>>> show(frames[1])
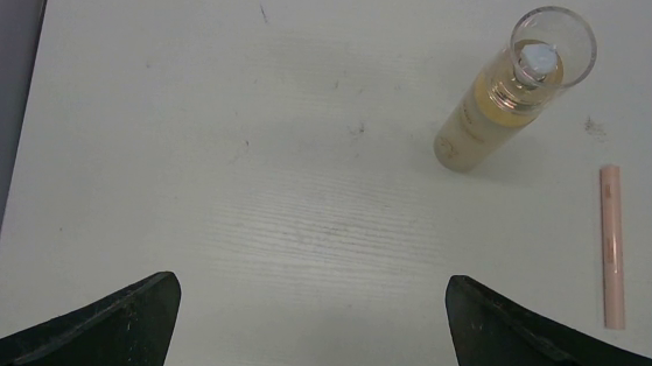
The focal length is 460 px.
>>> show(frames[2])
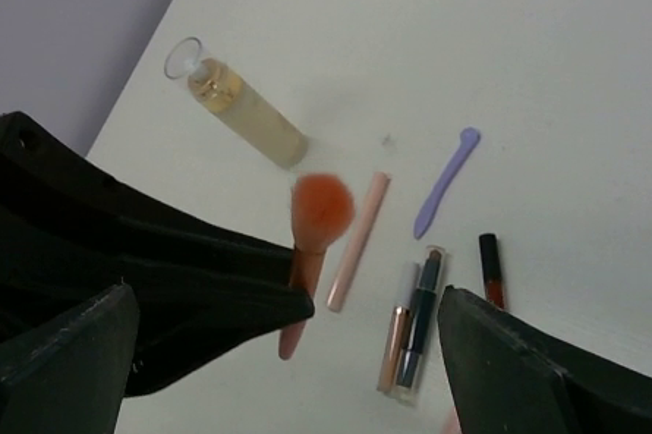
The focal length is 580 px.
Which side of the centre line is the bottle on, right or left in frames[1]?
right

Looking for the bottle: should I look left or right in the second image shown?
left

